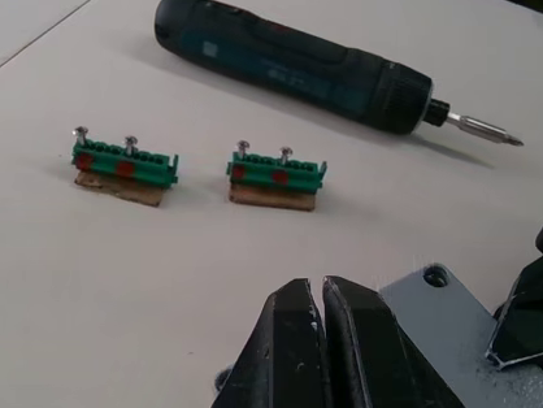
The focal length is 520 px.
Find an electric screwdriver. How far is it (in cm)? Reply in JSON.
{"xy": [361, 86], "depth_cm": 30.0}
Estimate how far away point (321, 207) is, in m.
0.267
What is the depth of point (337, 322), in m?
0.079
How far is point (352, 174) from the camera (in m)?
0.289
